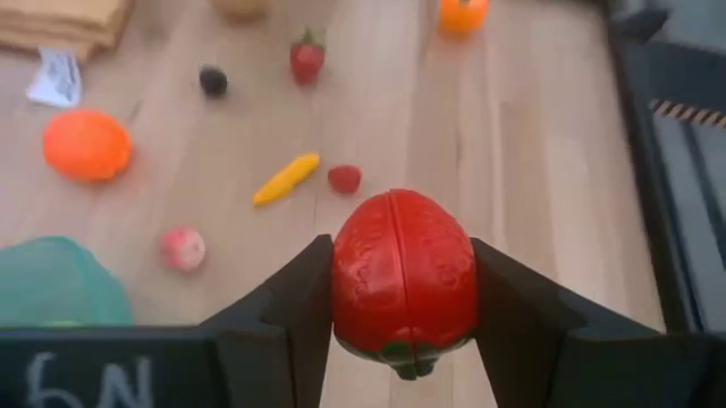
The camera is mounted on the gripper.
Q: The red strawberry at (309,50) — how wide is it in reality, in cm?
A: ~3 cm
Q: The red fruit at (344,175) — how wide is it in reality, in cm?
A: ~3 cm
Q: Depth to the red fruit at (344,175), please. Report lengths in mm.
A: ~299 mm
